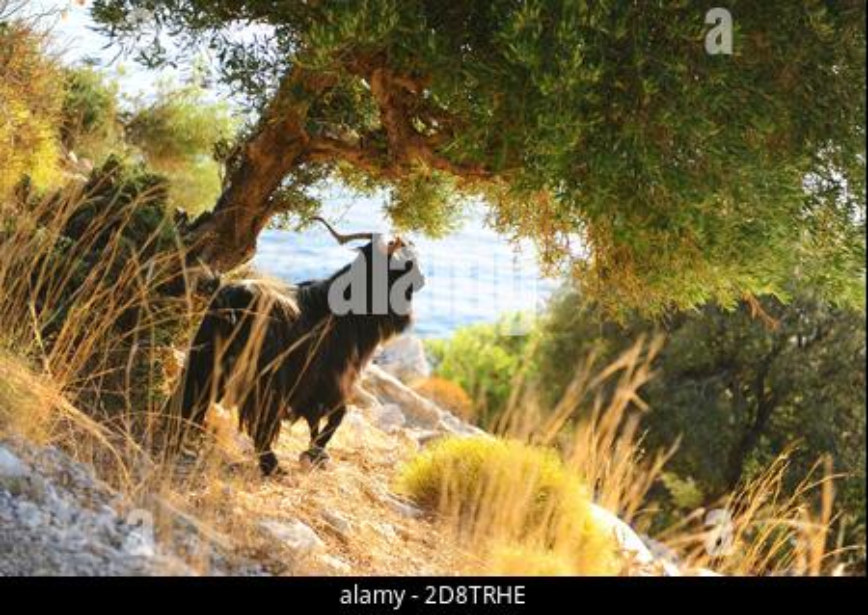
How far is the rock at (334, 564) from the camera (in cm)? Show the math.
Edges: (320, 565), (351, 567)
Physical size ≈ 15.5 cm
Size in the image = sqrt((351 - 320)^2 + (567 - 565)^2) = 31 px
Focal length ≈ 1160 px
Depth = focal length * physical size / size in the image = 1160 * 15.5 / 31 = 580.0 cm
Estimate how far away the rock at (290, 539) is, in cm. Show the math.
Edges: (259, 520), (322, 548)
Physical size ≈ 37.4 cm
Size in the image = sqrt((322 - 259)^2 + (548 - 520)^2) = 69 px
Depth = focal length * physical size / size in the image = 1160 * 37.4 / 69 = 628.8 cm
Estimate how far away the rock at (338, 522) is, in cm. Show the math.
Edges: (321, 512), (351, 533)
Physical size ≈ 21.6 cm
Size in the image = sqrt((351 - 321)^2 + (533 - 512)^2) = 37 px
Depth = focal length * physical size / size in the image = 1160 * 21.6 / 37 = 677.2 cm
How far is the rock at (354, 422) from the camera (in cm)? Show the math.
Edges: (343, 418), (369, 430)
Physical size ≈ 27.5 cm
Size in the image = sqrt((369 - 343)^2 + (430 - 418)^2) = 29 px
Depth = focal length * physical size / size in the image = 1160 * 27.5 / 29 = 1100.0 cm
